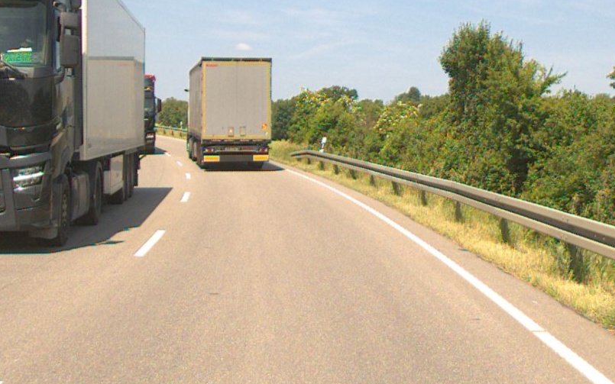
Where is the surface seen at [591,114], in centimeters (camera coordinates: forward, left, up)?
(3546, -822, 215)

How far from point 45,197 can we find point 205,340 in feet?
26.1

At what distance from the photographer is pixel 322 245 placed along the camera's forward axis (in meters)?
17.2

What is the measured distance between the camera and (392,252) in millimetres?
16186

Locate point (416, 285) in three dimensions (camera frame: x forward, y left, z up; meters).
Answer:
(12.73, -1.13, -0.91)

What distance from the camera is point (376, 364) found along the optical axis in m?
8.33

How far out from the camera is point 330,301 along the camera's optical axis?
1149 centimetres

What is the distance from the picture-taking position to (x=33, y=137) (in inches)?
657

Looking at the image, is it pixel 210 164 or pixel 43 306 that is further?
pixel 210 164

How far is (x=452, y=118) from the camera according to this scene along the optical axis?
43006mm

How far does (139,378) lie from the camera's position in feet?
26.0

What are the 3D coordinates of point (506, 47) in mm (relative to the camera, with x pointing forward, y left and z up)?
(41137, -6694, 4608)

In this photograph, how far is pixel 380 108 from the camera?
2394 inches

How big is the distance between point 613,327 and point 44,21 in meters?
10.9

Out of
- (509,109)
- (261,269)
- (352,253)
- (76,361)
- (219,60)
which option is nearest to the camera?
(76,361)

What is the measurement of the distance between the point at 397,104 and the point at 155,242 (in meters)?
43.5

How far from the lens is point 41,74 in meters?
16.6

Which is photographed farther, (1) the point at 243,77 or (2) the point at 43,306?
(1) the point at 243,77

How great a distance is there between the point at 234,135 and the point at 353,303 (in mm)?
33118

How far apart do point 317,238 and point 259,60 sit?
26.1 meters

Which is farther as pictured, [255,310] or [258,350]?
[255,310]

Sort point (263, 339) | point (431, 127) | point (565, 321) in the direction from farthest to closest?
point (431, 127) → point (565, 321) → point (263, 339)

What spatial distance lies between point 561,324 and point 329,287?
10.2ft
